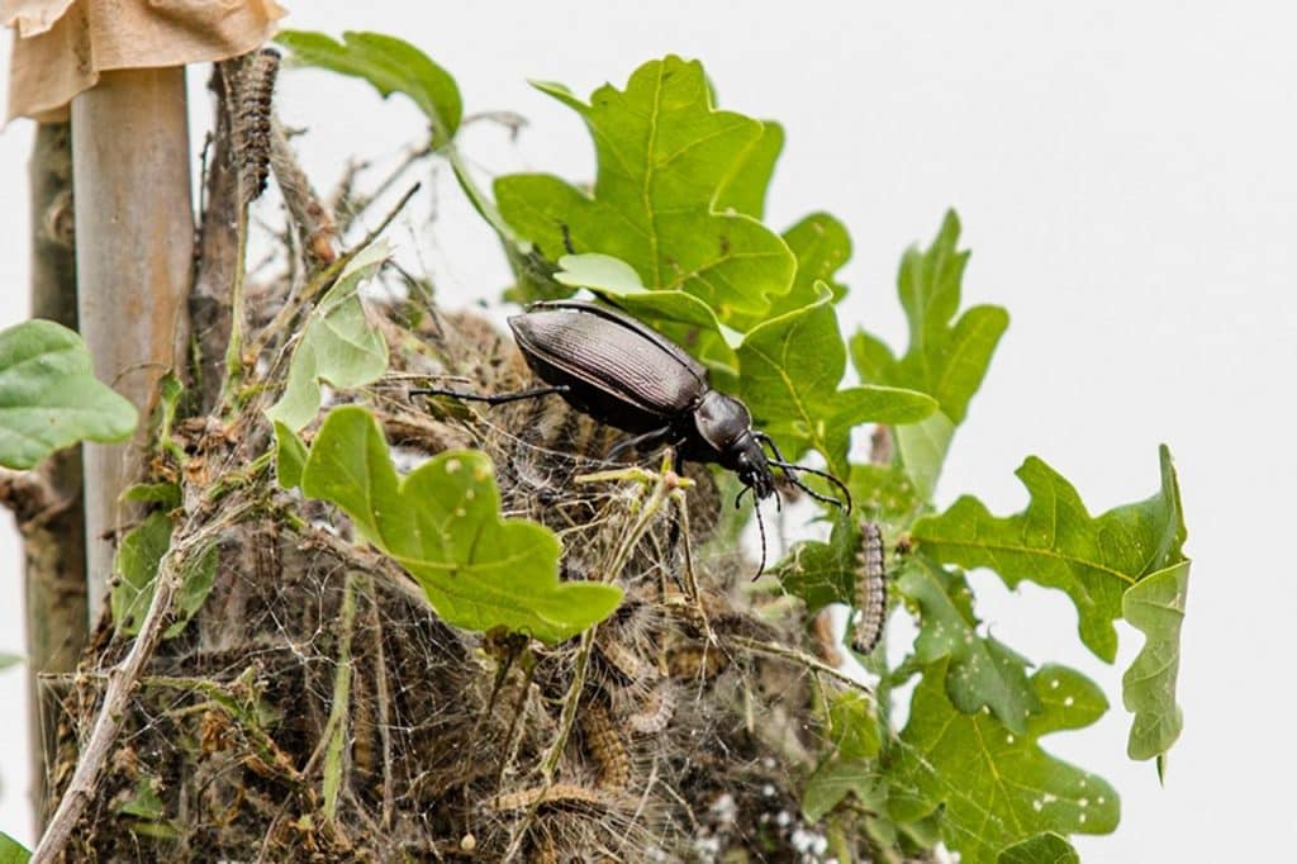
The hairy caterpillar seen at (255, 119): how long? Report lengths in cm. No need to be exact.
2 cm.
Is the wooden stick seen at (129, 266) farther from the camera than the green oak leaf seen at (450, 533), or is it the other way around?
The wooden stick.
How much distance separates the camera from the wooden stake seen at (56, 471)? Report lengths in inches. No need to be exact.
12 in.
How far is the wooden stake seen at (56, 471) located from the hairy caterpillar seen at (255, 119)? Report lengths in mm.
55 mm.
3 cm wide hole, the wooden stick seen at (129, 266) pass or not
Yes.
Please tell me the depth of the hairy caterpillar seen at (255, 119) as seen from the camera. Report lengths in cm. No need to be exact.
29 cm.
